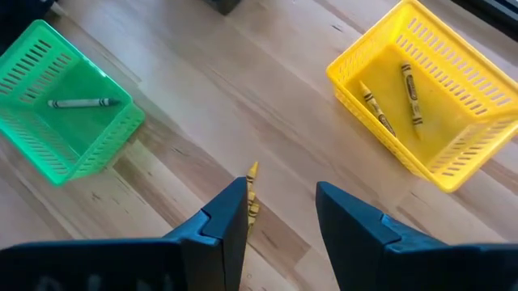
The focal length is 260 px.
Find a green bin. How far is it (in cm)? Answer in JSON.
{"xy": [65, 105], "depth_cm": 31.7}
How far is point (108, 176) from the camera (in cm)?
30.7
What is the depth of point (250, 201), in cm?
28.4
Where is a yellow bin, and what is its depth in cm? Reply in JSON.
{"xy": [429, 97], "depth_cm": 28.4}
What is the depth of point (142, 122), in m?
0.309
